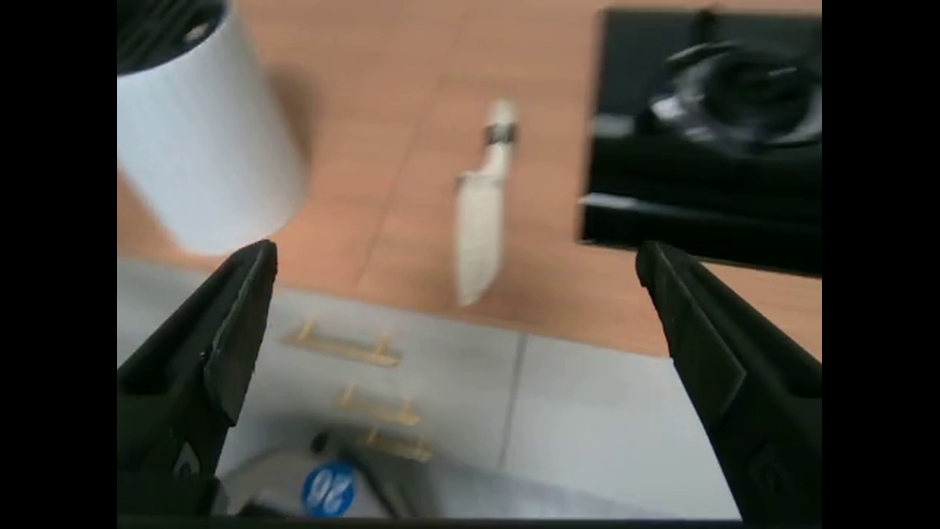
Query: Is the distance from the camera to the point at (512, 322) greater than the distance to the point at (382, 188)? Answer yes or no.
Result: no
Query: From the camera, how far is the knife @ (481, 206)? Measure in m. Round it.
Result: 0.47 metres
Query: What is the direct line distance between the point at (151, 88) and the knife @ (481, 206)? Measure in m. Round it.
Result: 0.29 metres
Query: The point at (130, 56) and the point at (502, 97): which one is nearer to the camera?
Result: the point at (130, 56)
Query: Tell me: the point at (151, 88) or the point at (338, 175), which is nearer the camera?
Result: the point at (151, 88)
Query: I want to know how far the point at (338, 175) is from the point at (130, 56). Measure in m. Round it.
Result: 0.22 metres
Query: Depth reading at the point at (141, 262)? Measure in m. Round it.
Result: 0.46 metres
